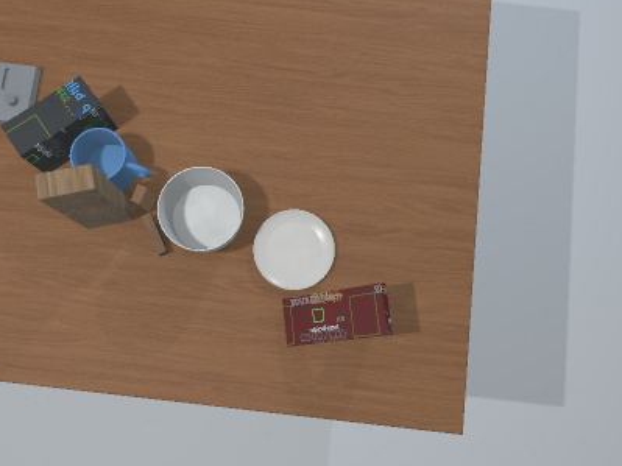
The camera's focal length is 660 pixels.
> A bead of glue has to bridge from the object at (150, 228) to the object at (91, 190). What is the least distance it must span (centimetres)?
2
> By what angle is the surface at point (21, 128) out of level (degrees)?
0
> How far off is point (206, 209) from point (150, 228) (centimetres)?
10
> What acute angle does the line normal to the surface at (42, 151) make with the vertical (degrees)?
89
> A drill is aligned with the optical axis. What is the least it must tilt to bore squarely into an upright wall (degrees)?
80
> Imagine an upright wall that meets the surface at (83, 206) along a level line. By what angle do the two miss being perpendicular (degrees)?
90
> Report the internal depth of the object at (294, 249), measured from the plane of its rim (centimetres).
1
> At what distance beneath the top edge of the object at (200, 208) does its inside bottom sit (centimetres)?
7
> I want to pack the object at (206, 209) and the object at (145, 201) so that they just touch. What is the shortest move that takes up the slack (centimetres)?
3
